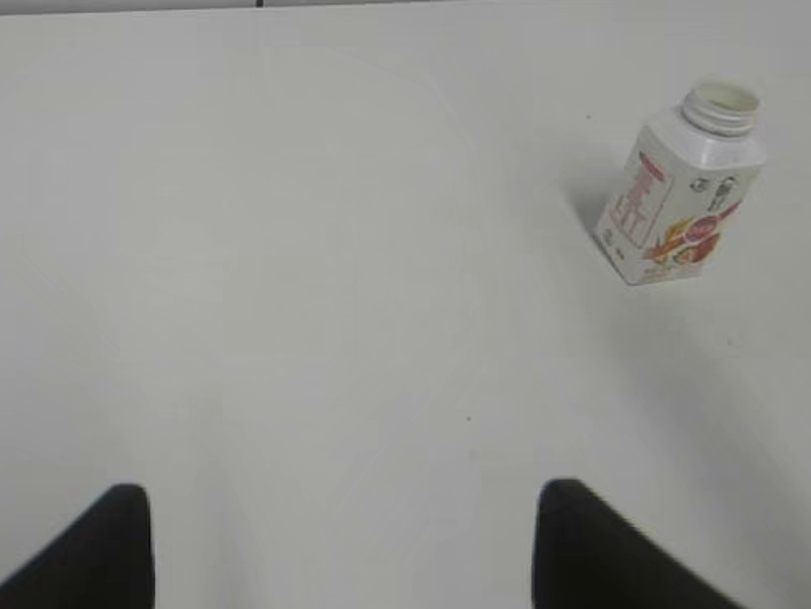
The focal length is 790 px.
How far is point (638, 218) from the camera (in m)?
0.447
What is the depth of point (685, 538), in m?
0.362
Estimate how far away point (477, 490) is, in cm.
37.4
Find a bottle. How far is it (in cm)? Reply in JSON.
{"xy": [682, 188], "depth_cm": 41.4}
